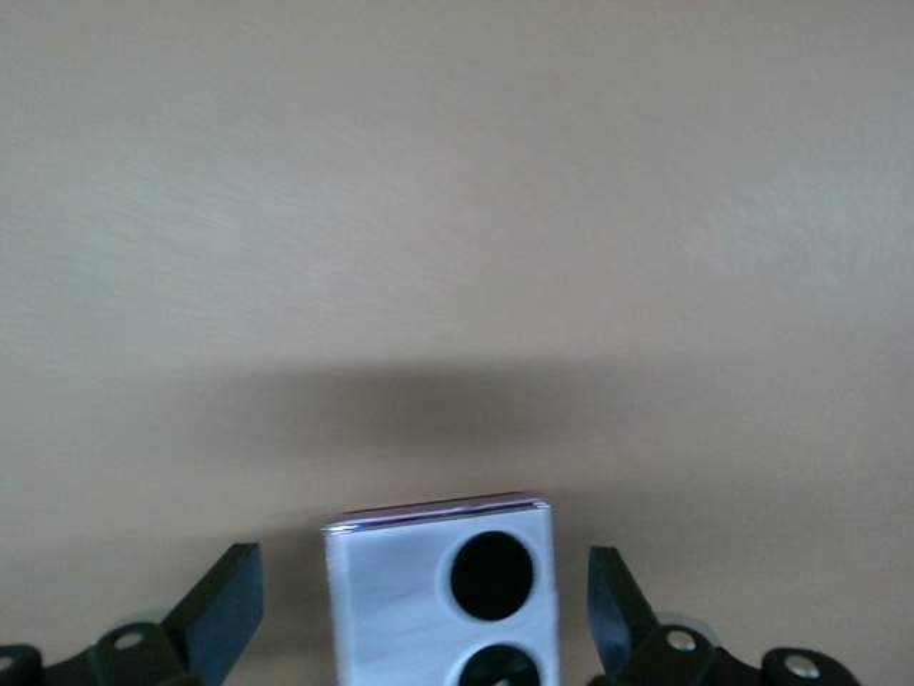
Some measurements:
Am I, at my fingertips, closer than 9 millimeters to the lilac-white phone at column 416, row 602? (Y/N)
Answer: N
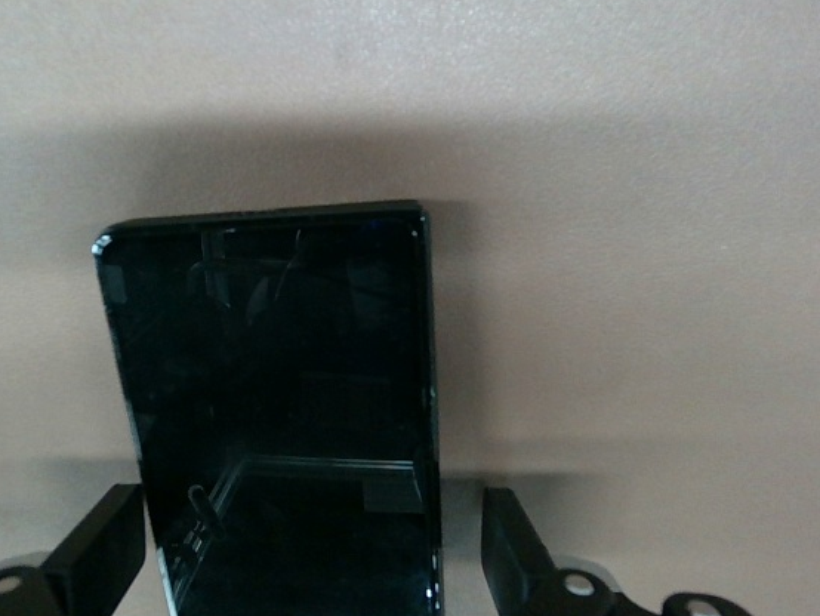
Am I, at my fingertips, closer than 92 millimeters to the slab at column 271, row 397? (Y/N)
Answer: Y
